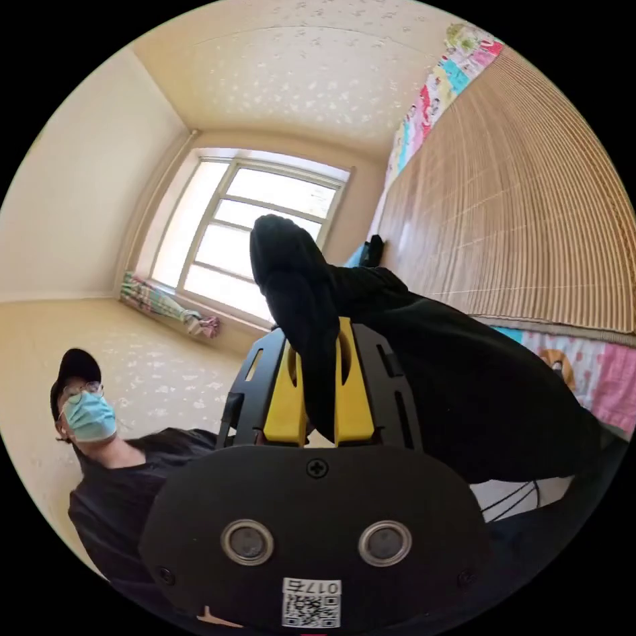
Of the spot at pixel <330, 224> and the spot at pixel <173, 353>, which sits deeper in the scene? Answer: The spot at pixel <330, 224>.
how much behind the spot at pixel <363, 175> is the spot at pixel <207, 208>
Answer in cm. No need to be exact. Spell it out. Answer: Twenty-three centimetres.
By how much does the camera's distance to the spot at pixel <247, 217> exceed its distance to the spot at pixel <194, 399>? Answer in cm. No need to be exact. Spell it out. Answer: Ninety-one centimetres.
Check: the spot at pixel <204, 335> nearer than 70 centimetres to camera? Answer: No.
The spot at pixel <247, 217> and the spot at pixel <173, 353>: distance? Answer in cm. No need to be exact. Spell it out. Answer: One hundred fifty centimetres.
